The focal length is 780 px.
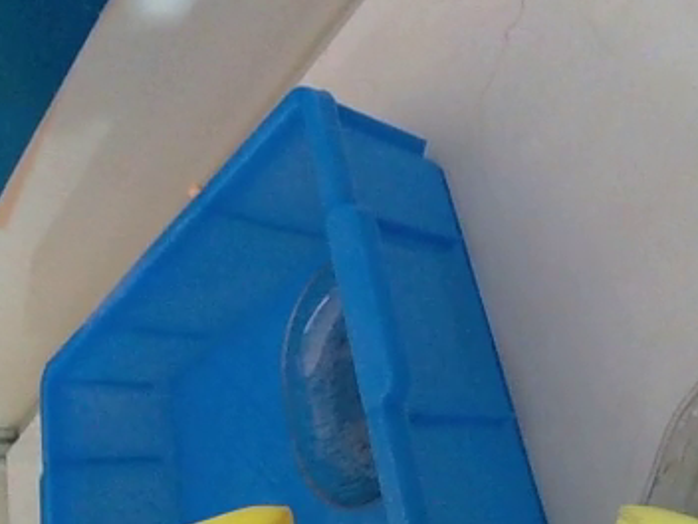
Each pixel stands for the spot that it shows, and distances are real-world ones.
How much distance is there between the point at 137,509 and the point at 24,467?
387mm

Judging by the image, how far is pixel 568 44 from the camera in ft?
1.24

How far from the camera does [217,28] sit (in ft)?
1.84

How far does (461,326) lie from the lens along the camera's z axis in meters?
0.37

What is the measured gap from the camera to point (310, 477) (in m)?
0.45

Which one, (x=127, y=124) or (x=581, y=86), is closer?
(x=581, y=86)

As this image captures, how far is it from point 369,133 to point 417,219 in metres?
0.05

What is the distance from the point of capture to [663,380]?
30.8cm

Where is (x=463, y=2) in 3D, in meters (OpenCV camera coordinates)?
(0.066, -0.148, 0.443)

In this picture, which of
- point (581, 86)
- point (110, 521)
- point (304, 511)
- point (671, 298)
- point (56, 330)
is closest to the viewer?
point (671, 298)

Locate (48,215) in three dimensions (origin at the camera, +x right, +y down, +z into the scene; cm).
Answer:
(-25.0, -3.9, 68.8)

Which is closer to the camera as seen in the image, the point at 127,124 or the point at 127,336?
the point at 127,336

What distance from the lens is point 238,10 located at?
0.55 meters

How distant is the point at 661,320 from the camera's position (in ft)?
1.03

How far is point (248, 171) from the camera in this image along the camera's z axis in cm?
42.0

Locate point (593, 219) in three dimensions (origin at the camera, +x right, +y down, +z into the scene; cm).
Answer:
(11.3, -2.0, 34.9)

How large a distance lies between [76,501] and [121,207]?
25.1cm

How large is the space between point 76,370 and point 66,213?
15.7 cm

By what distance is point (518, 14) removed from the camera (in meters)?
0.41

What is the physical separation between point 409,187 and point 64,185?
0.37 meters

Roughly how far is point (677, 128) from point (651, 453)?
0.14 m

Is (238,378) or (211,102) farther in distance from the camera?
(211,102)

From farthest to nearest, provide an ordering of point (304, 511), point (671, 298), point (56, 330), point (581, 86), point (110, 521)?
point (56, 330)
point (110, 521)
point (304, 511)
point (581, 86)
point (671, 298)
